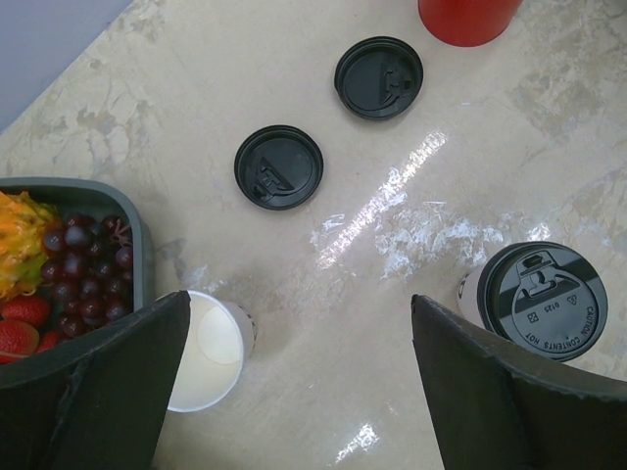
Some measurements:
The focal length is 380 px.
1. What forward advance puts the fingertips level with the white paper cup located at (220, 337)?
4 in
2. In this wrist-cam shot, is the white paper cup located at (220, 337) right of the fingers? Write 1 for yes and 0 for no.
0
